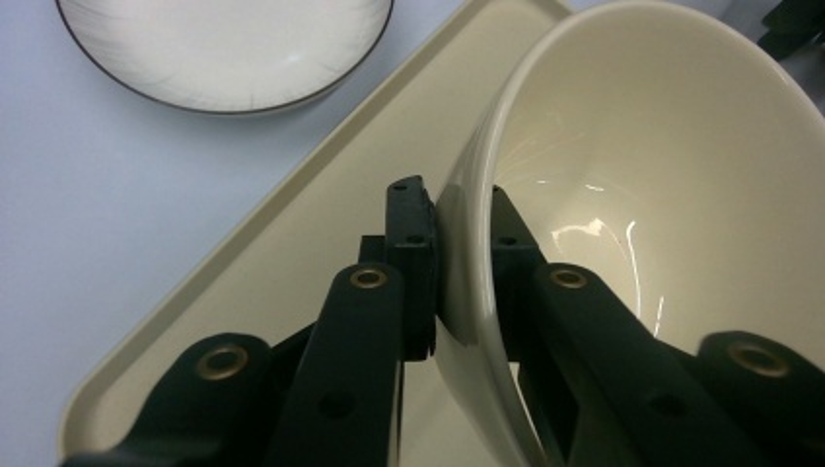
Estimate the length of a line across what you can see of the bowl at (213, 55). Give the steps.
True span: about 13.7 cm
Edges: (90, 57), (362, 57)
Apparent span = 362 - 90 = 272 px
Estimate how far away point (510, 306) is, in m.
0.071
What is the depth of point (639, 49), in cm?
10.1
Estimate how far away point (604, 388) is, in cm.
4.6
